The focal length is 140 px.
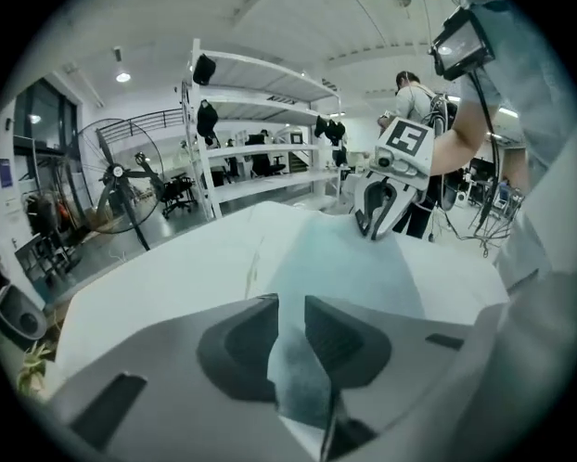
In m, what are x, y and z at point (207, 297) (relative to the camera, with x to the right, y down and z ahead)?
(-0.114, 0.093, 0.171)

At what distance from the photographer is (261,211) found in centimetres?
45.0

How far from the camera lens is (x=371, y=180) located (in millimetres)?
206

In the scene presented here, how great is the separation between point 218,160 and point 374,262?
2643 millimetres

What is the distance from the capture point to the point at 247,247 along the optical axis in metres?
0.27

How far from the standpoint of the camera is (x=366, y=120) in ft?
12.40

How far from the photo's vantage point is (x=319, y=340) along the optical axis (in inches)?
3.34

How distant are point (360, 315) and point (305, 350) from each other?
8.1 cm

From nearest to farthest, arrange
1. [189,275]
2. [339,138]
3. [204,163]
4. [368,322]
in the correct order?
[368,322]
[189,275]
[204,163]
[339,138]

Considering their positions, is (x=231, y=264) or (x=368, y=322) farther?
(x=231, y=264)

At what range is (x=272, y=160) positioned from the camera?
2.83 m

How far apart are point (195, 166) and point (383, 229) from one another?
170.2cm

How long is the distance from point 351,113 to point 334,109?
0.68m

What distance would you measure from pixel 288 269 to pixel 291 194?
8.334 feet

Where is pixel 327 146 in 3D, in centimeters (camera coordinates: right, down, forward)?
(55.3, -120.1, 175.9)

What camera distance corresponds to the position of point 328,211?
7.161 ft

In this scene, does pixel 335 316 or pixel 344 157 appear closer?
pixel 335 316

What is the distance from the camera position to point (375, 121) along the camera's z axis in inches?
141.64

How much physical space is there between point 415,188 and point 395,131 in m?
0.09

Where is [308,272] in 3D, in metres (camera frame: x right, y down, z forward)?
(0.030, 0.062, 0.203)

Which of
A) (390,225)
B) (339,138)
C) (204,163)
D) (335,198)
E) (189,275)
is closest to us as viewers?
(390,225)

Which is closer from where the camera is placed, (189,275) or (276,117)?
(189,275)

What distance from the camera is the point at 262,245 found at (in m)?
0.28
